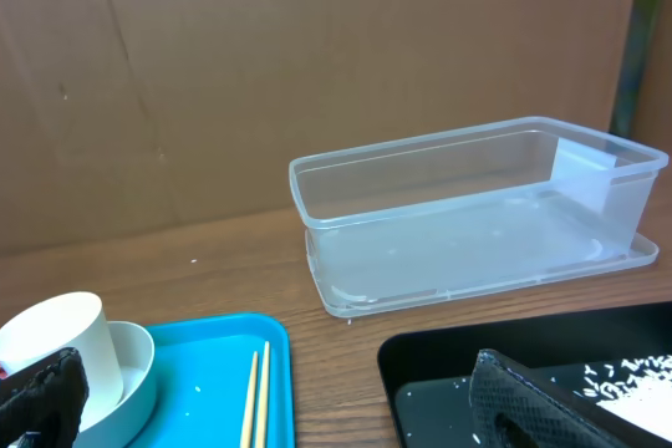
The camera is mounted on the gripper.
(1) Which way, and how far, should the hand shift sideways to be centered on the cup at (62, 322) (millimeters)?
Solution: Left 156 mm.
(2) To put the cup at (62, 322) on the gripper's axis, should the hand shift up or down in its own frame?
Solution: Down.
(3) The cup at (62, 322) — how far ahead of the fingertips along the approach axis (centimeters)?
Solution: 16.1 cm.
